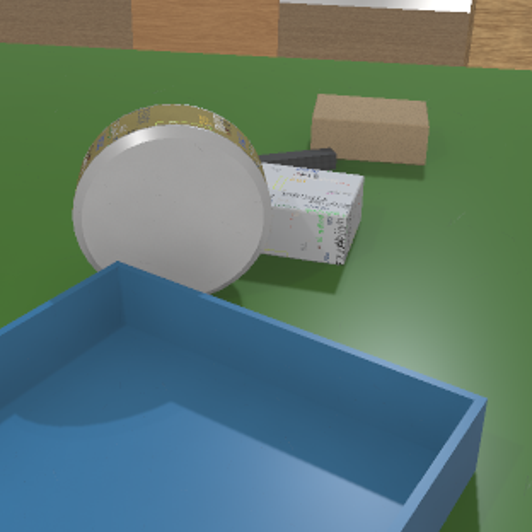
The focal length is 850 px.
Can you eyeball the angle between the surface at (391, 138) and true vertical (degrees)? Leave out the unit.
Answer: 0
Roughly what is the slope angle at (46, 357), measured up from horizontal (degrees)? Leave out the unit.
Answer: 90
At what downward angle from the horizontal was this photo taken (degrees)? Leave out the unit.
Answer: 30
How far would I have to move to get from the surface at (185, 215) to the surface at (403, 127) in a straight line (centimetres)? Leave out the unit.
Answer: 21.1
